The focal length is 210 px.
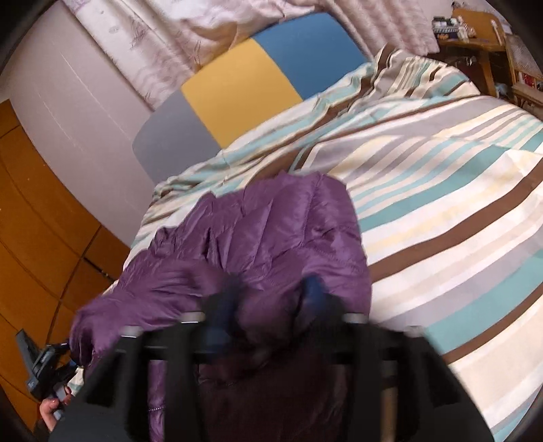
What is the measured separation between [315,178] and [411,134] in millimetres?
140

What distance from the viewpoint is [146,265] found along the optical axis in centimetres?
34.3

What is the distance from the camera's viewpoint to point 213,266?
227 mm

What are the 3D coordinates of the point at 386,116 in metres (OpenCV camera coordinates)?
(0.227, -0.219, 0.325)

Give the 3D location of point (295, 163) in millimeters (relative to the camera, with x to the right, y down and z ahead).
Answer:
(35, -97, 303)

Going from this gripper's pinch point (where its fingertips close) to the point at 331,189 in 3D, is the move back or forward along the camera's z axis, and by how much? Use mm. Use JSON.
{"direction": "forward", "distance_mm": 62}

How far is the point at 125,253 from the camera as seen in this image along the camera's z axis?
145.2 centimetres

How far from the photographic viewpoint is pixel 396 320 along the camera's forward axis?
0.378 ft

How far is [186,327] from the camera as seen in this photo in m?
0.069

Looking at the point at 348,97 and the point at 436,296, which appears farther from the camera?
the point at 348,97

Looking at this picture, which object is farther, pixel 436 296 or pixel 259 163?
pixel 259 163

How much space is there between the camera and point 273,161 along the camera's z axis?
343 mm

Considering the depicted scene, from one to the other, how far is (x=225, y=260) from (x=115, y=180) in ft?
4.716

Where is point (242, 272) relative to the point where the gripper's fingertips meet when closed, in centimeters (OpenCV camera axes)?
(-3.1, 0.9, 7.8)

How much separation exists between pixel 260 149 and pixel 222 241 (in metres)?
0.552

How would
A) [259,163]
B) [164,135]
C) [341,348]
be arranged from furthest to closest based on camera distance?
[164,135], [259,163], [341,348]

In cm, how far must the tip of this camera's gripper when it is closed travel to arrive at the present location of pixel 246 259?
8.7

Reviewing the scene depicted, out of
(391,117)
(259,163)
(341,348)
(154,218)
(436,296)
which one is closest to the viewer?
(341,348)

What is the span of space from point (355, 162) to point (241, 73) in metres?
0.719

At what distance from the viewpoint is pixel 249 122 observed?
74.8 centimetres

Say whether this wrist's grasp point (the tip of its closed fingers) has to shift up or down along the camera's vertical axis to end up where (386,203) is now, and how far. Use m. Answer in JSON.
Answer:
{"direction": "up", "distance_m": 0.060}

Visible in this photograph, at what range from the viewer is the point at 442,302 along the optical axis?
100mm

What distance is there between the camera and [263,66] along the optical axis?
641 mm

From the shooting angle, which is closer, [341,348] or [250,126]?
[341,348]

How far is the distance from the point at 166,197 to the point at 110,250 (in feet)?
3.554

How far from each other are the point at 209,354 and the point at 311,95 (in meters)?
0.872

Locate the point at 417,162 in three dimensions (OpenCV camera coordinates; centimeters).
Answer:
(15.3, -6.8, 17.3)
